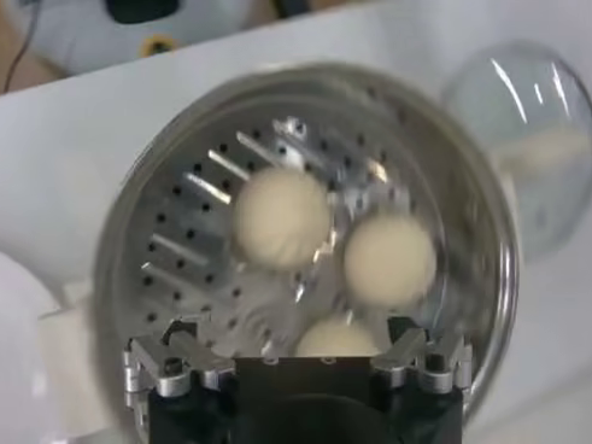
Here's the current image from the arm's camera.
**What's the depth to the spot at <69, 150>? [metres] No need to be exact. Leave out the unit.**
0.39

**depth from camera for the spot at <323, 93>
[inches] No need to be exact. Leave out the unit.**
11

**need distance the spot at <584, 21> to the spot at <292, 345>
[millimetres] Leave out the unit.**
627

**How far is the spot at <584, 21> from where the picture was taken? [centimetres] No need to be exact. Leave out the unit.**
59

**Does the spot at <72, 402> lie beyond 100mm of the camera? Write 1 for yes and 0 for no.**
1

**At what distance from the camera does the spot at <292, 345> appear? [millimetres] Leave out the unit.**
326

